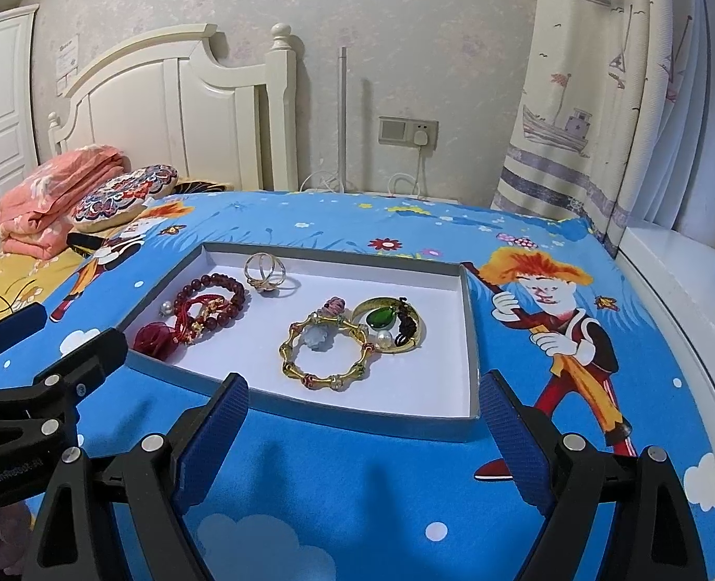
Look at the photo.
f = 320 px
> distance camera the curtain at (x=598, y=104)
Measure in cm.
Roughly 44 cm.
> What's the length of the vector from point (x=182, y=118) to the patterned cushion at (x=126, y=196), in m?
Best guess: 0.43 m.
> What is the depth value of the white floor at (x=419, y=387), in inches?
Maybe 9 in.
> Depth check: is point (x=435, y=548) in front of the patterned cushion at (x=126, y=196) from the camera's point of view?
yes
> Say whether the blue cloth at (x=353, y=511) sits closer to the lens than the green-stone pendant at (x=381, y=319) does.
yes
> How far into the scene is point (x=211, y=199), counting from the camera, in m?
0.53 m.
